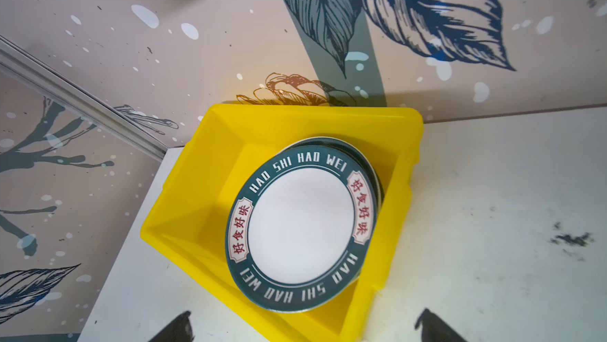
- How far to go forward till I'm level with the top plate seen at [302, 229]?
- Close to 6.2 in.
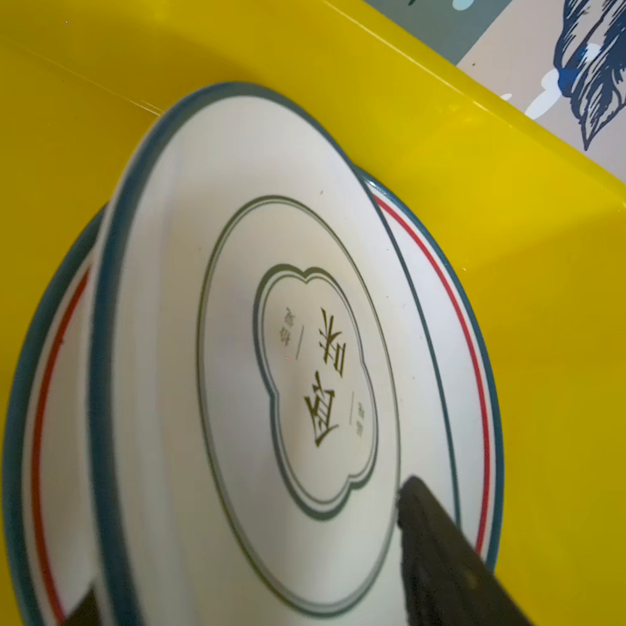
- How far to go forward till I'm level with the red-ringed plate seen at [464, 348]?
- Close to 3.7 in.
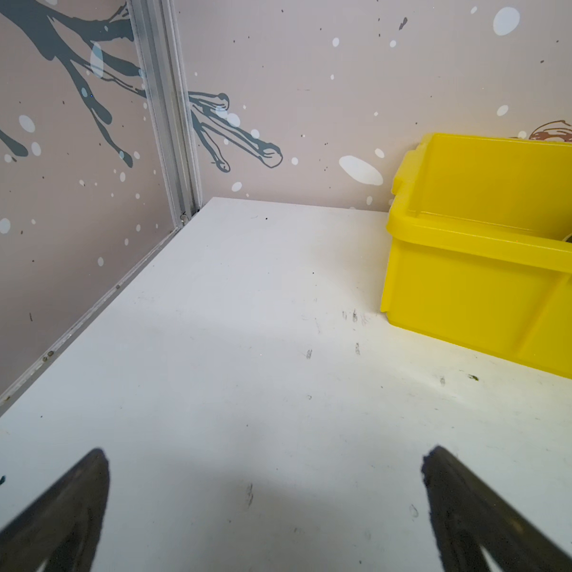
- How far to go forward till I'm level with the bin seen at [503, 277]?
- Close to 5.0 in.
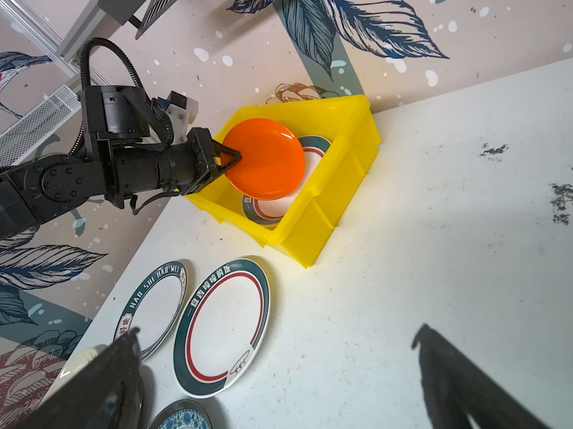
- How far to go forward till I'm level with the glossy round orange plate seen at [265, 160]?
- Close to 16.2 in.
